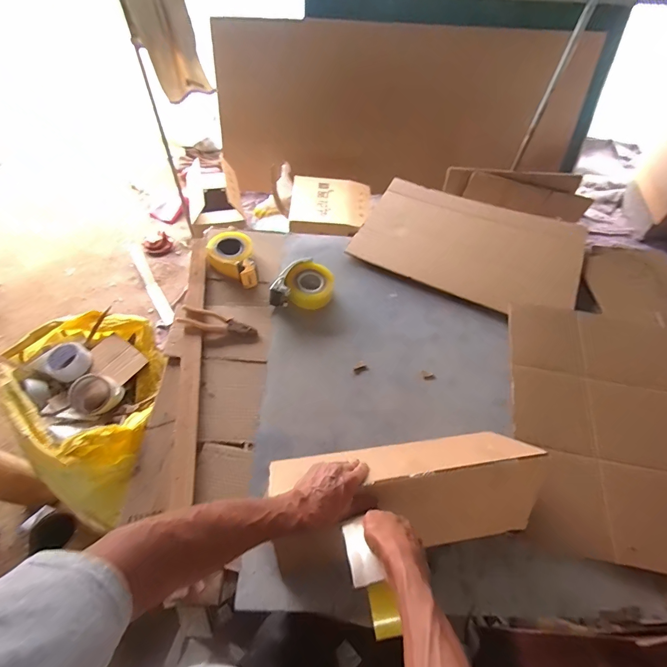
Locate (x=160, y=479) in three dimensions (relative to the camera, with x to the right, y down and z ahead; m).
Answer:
(-0.344, 0.290, 0.762)

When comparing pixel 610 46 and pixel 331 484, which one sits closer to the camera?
pixel 331 484

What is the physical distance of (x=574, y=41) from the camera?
135.3cm

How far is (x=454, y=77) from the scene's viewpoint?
2120mm

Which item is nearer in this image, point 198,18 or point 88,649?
point 88,649

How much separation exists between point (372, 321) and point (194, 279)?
0.492 m

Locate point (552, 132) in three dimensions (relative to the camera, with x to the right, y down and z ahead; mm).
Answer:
(1269, -1163, 2219)

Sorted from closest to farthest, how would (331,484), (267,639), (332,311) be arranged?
(331,484) → (332,311) → (267,639)

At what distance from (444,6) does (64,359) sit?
7.282ft

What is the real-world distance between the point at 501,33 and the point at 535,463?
2.187 meters

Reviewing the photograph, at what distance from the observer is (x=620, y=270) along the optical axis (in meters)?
1.081

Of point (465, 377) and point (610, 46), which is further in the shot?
point (610, 46)

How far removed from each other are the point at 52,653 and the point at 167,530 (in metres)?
0.124

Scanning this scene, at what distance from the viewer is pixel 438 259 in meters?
1.122

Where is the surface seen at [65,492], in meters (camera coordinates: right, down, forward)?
(-0.593, 0.352, 0.849)

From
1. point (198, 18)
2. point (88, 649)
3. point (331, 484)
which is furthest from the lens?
point (198, 18)

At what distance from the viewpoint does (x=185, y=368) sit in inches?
34.60

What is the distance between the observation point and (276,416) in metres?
0.850

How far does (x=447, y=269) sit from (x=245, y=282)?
1.881 feet

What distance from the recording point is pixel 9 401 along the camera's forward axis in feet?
2.690

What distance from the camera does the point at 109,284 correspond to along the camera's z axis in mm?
1944

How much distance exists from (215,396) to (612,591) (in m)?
0.851

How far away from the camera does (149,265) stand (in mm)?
1991
